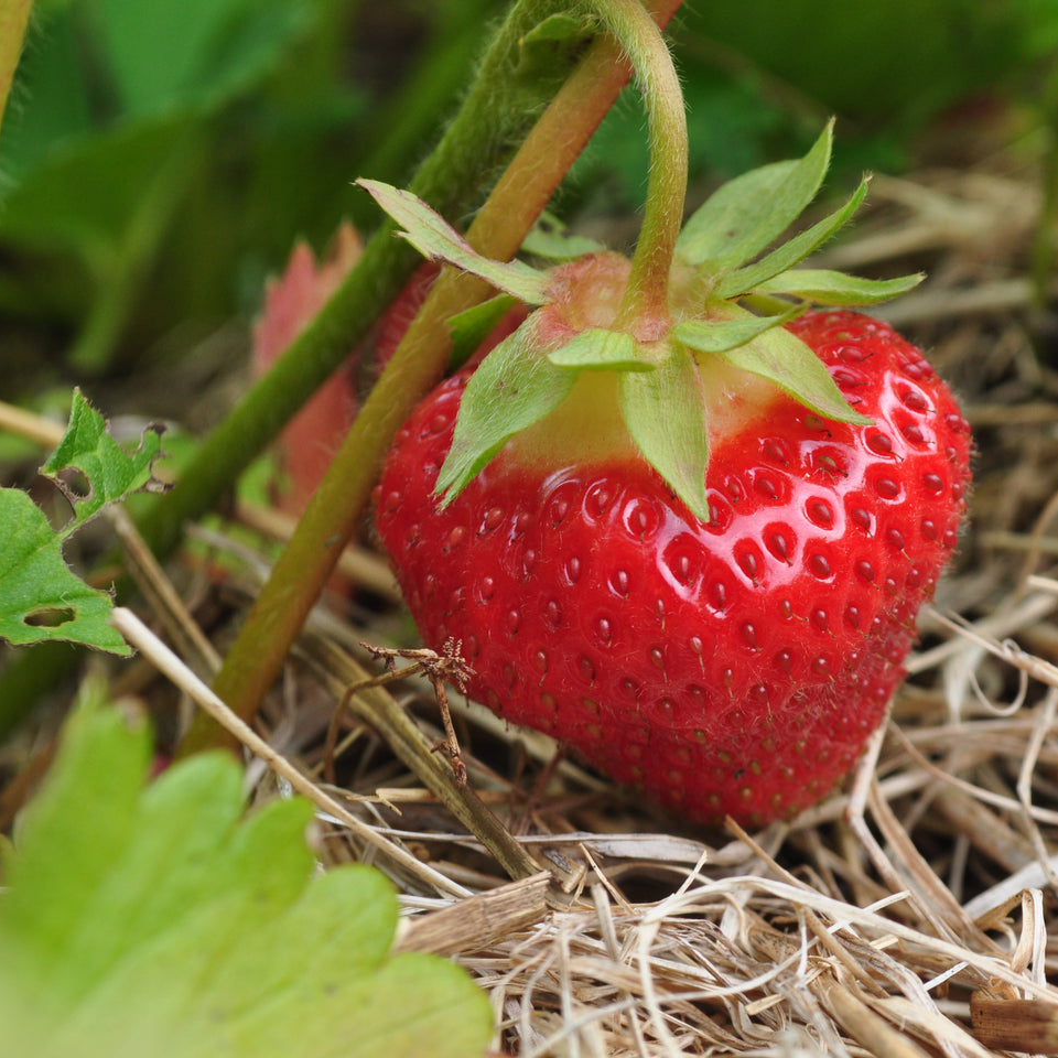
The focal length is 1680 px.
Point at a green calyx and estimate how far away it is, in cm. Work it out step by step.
Position in the image: (660, 336)
Endpoints: (468, 379), (918, 279)
Span in pixels = √((918 - 468)² + (379 - 279)²) = 461 px
Actual span ≈ 2.8 cm
Distance from the camera = focal length · actual span / span in pixels = 1680 · 2.8 / 461 = 10.2 cm
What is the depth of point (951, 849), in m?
0.130
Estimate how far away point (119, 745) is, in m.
0.078
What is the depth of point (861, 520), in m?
0.105
